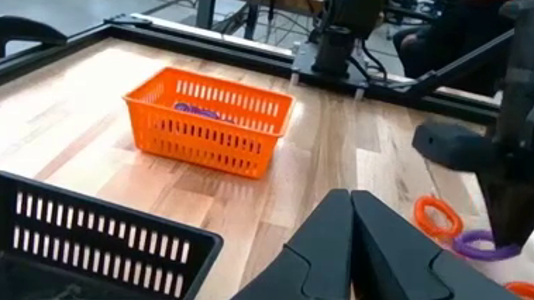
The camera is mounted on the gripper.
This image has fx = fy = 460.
The side of the image the orange basket near column 224, row 142 must move toward to reach the black basket near column 19, row 242 is the left.
the depth move for the orange basket near column 224, row 142 to reach the black basket near column 19, row 242, relative to the camera, is closer
Considering only the image's vertical axis, the way the orange basket near column 224, row 142 lies from the black basket near column 19, row 242 is up.
